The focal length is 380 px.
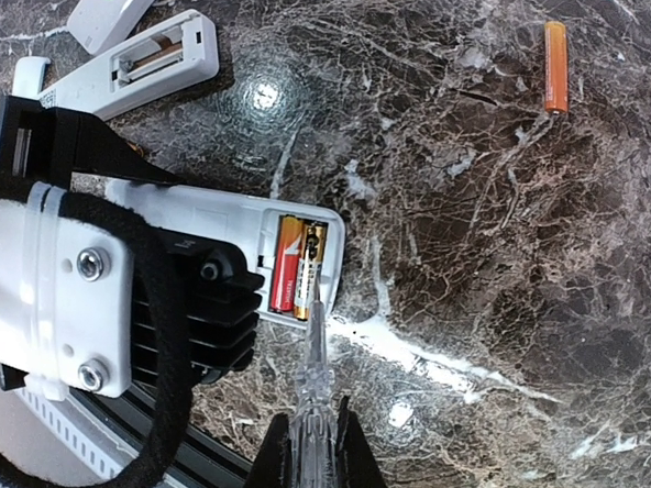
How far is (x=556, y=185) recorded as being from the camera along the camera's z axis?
144mm

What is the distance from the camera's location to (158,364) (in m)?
0.060

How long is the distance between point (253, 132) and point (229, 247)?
106 mm

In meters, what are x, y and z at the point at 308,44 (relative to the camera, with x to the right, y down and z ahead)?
(-0.008, -0.096, 0.164)

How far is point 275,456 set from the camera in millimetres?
68

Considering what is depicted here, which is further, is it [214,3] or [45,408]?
[45,408]

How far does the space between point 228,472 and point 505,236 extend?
0.208 metres

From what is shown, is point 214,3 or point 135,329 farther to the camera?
point 214,3

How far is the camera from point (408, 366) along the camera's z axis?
0.552 ft

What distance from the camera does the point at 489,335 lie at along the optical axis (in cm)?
15.8

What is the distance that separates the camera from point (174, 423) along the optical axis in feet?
0.187

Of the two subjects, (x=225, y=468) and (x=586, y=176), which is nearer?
(x=586, y=176)

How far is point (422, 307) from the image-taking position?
0.539 feet

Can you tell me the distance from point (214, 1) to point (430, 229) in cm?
16.7

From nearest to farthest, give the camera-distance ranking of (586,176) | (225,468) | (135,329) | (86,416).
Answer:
(135,329), (586,176), (225,468), (86,416)

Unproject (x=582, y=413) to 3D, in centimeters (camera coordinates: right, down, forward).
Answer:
(13.1, 8.7, 14.8)

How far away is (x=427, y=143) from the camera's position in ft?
0.514

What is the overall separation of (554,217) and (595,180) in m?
0.027

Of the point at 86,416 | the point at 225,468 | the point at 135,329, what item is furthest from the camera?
the point at 86,416

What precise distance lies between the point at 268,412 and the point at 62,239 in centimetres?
15.6

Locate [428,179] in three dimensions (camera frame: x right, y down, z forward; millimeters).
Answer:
(45, -28, 158)

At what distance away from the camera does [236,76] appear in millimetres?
174

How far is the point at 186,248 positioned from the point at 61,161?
0.068 metres
